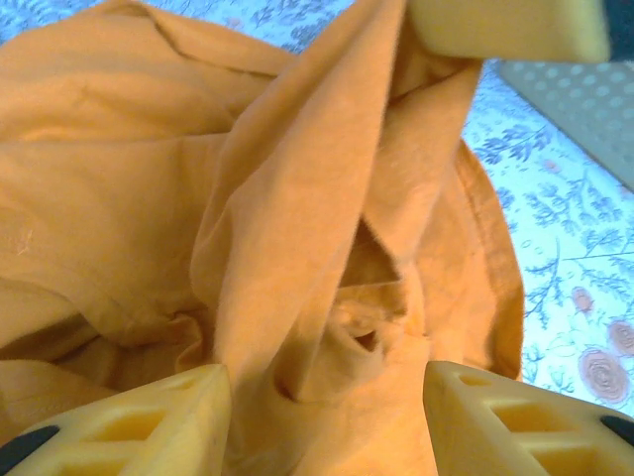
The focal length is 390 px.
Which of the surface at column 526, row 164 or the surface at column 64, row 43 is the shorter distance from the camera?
The surface at column 64, row 43 is in front.

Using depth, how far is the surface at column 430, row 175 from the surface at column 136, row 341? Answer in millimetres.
It comes to 180 mm.

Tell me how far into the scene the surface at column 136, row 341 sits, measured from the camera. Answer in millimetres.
About 205 mm from the camera.

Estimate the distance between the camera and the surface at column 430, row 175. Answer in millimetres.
99 mm or so.

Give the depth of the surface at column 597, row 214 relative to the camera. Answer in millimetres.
About 344 mm from the camera.

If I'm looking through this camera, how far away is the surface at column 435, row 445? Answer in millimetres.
About 86 mm.

